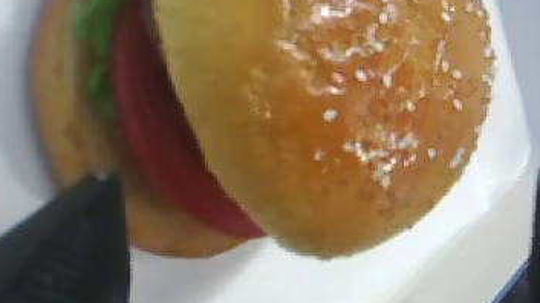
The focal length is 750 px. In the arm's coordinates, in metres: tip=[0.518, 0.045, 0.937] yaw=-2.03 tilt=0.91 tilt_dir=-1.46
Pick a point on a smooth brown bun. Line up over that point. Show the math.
Smooth brown bun: pixel (323, 20)
Where the gripper would land: (64, 215)
Offset right in the image ~ 0.010 m
Offset up in the image ~ 0.040 m
Image right, in the arm's axes = (cos(yaw), sin(yaw)) = (cos(-2.03), sin(-2.03)) = (-0.443, -0.896)
Image up, in the arm's axes = (-sin(yaw), cos(yaw)) = (0.896, -0.443)
Move = offset right * image right + offset up * image up = 0.010 * (-0.443, -0.896) + 0.040 * (0.896, -0.443) = (0.031, -0.027) m
New position = tip + move = (0.518, 0.045) + (0.031, -0.027) = (0.549, 0.018) m
Length of the move = sqrt(0.031**2 + (-0.027)**2) = 0.041 m
Lined up to begin with (within 0.02 m)? 0.041 >= 0.02, so no
